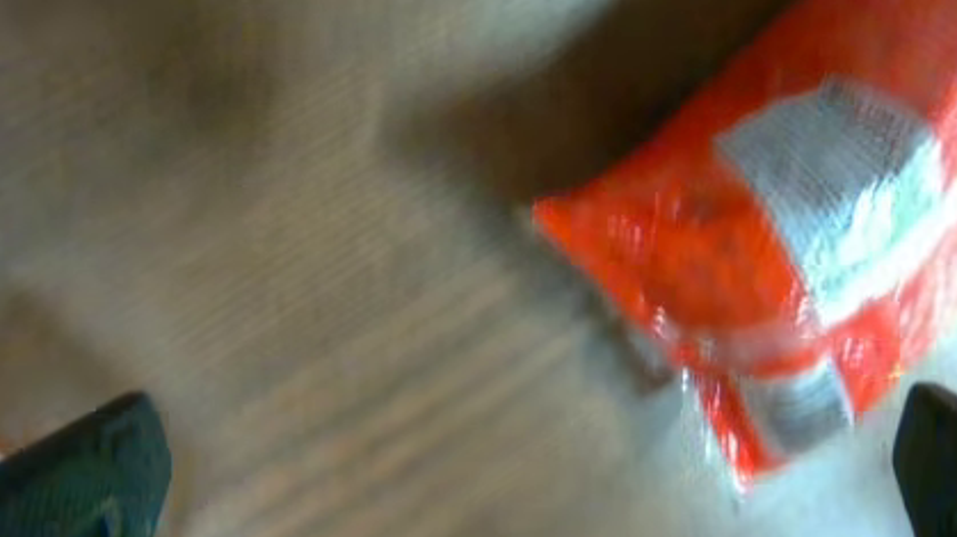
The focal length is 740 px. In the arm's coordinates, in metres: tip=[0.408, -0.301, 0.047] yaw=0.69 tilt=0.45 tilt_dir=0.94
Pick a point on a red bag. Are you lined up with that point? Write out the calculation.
Red bag: pixel (786, 241)
Where the gripper would land: (411, 256)
Offset right in the image ≈ 0.052 m
Offset up in the image ≈ 0.011 m
Image right, in the arm's axes = (cos(yaw), sin(yaw)) = (cos(0.69), sin(0.69)) = (0.771, 0.637)
Image up, in the arm's axes = (-sin(yaw), cos(yaw)) = (-0.637, 0.771)
Move = offset right × image right + offset up × image up = 0.052 × (0.771, 0.637) + 0.011 × (-0.637, 0.771) = (0.033, 0.042) m
Target = tip + move = (0.408, -0.301) + (0.033, 0.042) = (0.441, -0.259) m
Distance to move = √(0.033² + 0.042²) = 0.053 m
Lined up (within 0.02 m)? 0.053 ≥ 0.02, so no
